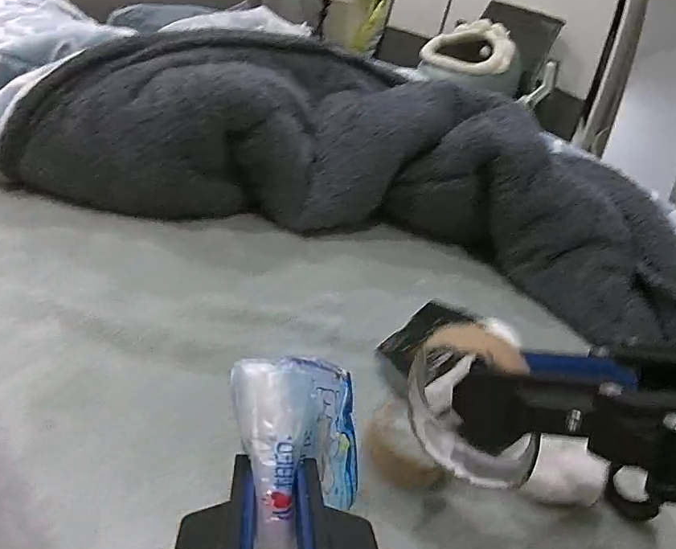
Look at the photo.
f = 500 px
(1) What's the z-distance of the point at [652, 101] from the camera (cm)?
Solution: I'd estimate 204.2 cm.
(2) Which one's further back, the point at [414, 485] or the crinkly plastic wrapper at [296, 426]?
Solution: The point at [414, 485].
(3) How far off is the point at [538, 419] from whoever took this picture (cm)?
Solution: The depth is 12.4 cm.
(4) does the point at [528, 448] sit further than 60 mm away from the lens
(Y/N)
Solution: Y.
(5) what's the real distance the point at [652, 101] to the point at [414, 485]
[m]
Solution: I'd say 2.614 m.
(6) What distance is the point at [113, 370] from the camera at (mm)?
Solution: It's about 255 mm away.
